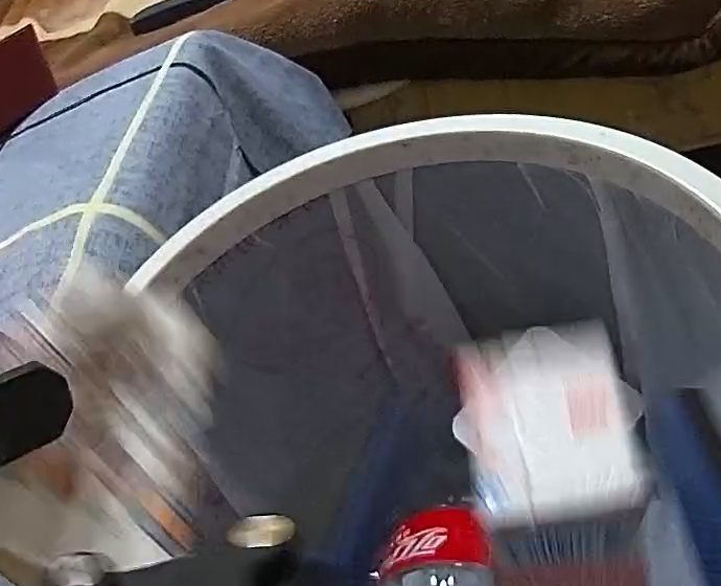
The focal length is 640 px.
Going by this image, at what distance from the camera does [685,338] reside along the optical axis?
0.195 m

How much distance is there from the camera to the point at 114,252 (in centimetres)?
27.9

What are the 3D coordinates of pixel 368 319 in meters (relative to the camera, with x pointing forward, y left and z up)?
(0.280, -0.003, -0.011)

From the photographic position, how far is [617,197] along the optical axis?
201mm

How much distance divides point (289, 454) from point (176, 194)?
149 mm

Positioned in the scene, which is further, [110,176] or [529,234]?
[110,176]

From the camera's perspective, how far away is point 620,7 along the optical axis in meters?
0.486

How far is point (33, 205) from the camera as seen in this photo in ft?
1.074

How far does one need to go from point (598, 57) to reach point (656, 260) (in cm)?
38.3

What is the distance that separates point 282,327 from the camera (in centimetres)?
26.9

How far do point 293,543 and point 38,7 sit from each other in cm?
104.7

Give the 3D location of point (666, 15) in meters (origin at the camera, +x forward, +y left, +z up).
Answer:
(0.477, -0.256, 0.243)

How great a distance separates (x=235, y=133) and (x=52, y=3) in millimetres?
695

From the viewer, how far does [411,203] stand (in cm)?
25.2

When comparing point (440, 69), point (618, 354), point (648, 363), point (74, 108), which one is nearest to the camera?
point (648, 363)

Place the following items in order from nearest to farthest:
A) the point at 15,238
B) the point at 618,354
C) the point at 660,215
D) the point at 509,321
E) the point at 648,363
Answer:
the point at 660,215 < the point at 648,363 < the point at 618,354 < the point at 509,321 < the point at 15,238

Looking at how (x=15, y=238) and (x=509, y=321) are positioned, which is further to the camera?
(x=15, y=238)

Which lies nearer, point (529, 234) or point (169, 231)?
point (529, 234)

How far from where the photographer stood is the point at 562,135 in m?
0.206

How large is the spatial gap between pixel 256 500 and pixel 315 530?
185 millimetres

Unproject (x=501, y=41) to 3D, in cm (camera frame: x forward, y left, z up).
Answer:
(52.1, -11.5, 21.8)

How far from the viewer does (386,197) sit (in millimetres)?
252
